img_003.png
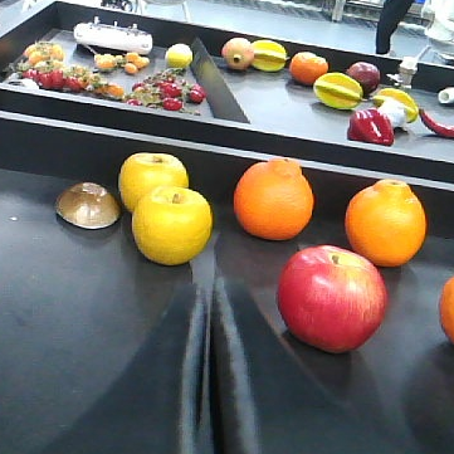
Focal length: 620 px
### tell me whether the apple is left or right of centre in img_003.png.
right

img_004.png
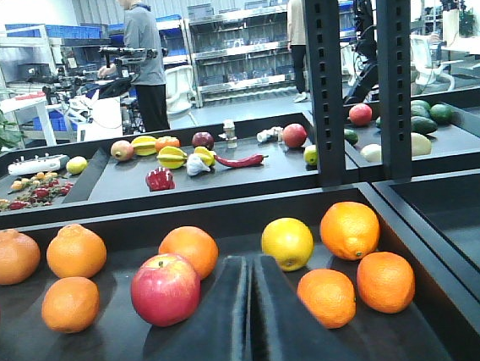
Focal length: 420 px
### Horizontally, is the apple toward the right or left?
left

